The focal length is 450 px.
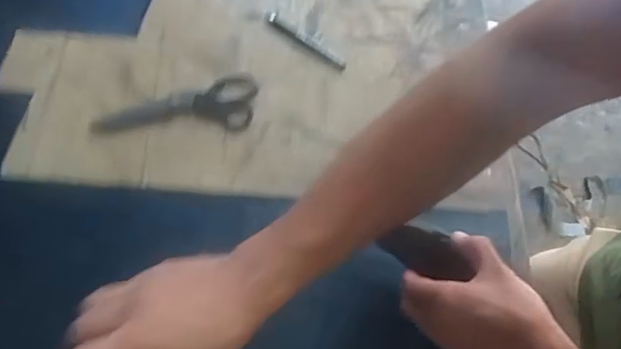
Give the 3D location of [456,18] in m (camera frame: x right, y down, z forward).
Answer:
(0.199, -0.213, 0.620)

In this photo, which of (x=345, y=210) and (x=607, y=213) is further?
(x=607, y=213)

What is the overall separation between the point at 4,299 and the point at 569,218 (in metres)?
1.500

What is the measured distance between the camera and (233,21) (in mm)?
634

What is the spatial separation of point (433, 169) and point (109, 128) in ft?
1.373

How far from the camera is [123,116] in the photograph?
1.850ft

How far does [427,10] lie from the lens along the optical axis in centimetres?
62.6

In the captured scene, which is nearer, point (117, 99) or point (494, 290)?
point (494, 290)

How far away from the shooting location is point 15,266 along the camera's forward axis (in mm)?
625

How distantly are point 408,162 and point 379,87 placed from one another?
0.992ft

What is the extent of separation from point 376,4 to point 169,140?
0.338 metres

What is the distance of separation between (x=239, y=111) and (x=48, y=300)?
370 mm

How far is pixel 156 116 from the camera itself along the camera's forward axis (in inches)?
22.10

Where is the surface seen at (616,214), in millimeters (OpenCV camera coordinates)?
(1042, 136, 1545)

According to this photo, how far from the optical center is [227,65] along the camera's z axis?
594mm

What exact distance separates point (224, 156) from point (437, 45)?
0.319m

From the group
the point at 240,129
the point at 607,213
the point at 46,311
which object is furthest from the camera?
the point at 607,213

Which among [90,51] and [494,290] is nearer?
[494,290]

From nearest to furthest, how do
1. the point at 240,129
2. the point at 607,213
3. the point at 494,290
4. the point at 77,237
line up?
the point at 494,290 → the point at 240,129 → the point at 77,237 → the point at 607,213

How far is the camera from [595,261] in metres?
0.538

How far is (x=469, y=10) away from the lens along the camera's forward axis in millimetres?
625

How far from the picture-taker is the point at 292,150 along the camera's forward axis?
543 millimetres

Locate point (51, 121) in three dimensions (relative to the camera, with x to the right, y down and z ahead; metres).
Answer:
(-0.319, -0.065, 0.561)
